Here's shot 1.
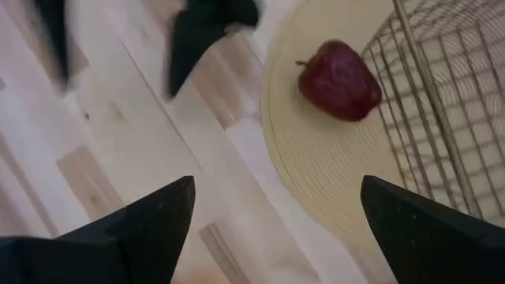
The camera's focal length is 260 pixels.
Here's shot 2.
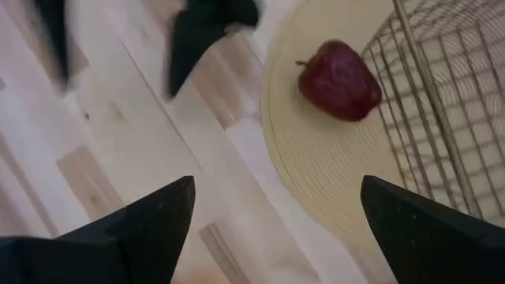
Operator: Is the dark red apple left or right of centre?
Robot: Right
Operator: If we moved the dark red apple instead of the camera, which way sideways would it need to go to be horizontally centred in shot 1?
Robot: Left
